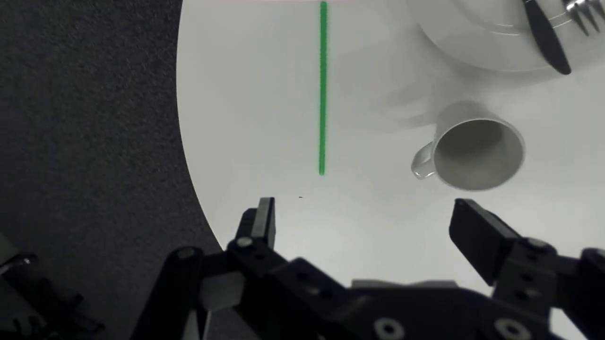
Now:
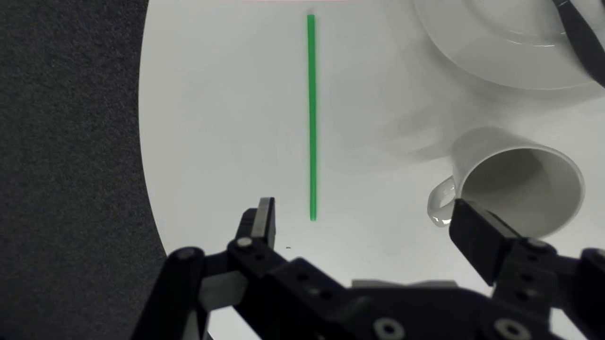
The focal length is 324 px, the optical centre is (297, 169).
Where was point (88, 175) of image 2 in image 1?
[114, 134]
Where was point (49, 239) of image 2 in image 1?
[81, 191]
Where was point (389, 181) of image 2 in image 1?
[384, 144]
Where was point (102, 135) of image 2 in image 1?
[126, 96]
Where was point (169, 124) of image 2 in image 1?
[201, 93]
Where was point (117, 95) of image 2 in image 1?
[139, 58]
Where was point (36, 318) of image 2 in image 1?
[72, 261]
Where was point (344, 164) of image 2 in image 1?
[347, 129]
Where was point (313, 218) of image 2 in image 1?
[321, 172]
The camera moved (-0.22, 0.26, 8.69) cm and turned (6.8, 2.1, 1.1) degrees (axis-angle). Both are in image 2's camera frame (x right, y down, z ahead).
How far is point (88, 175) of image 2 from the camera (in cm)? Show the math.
Match in image 1: (114, 134)
Lens distortion: small
Corrected for the turn = (114, 134) rotated by (-6.8, -2.1, -1.1) degrees = (99, 176)
Parallax in x = 99 - 88 = 11 px
Pixels from centre = 99 - 297 = -198 px
Depth = (focal length * move right - pixels from centre * move ahead) / parallax = (324 * (-0.22) - (-198) * 8.69) / 11 = (-71.28 - (-1720.62)) / 11 = 1649.34 / 11 = 149.9 cm
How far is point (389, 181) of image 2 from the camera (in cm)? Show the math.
Match in image 1: (384, 144)
Lens distortion: small
Corrected for the turn = (384, 144) rotated by (-6.8, -2.1, -1.1) degrees = (371, 181)
Parallax in x = 371 - 389 = -18 px
Pixels from centre = 371 - 297 = 74 px
Depth = (focal length * move right - pixels from centre * move ahead) / parallax = (324 * (-0.22) - 74 * 8.69) / (-18) = (-71.28 - 643.06) / (-18) = -714.34 / (-18) = 39.7 cm
